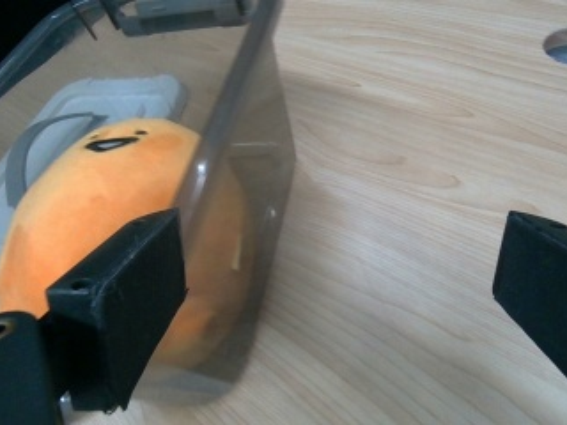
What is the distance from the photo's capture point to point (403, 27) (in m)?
0.36

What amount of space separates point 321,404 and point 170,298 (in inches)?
5.87

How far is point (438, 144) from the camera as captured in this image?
0.28 metres

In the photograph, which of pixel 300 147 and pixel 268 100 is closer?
pixel 268 100

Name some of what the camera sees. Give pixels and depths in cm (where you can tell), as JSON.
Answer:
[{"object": "plush toy", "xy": [93, 197], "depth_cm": 17.3}, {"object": "container wall", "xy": [257, 160]}]

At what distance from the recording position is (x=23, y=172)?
323 millimetres

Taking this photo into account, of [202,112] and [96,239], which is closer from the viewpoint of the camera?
[96,239]

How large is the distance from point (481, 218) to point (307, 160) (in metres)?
0.13

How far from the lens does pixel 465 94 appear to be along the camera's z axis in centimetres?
29.7

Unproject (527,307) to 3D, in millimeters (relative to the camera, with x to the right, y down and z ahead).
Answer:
(55, 22, 85)

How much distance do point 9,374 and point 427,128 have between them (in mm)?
291

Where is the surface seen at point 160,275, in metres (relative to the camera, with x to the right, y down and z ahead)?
(-0.027, 0.014, 0.085)

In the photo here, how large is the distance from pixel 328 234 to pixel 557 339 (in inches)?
7.33

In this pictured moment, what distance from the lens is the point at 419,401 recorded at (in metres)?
0.19

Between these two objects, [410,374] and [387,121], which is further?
[387,121]

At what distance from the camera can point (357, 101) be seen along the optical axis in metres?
0.32

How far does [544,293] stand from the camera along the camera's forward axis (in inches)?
3.12

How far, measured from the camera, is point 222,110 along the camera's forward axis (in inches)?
6.20
